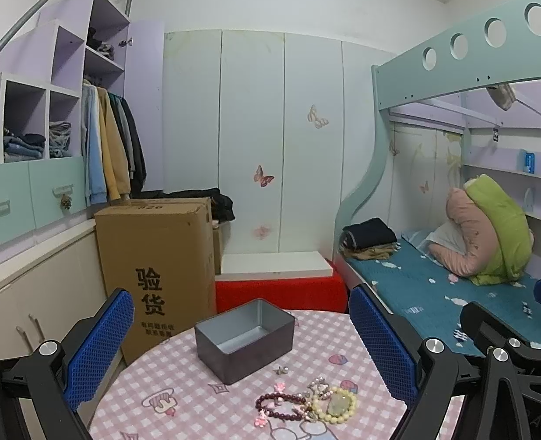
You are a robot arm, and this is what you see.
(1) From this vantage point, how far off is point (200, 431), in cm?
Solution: 26.3
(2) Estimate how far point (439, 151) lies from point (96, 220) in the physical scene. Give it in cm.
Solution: 226.5
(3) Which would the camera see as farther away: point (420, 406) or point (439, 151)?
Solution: point (439, 151)
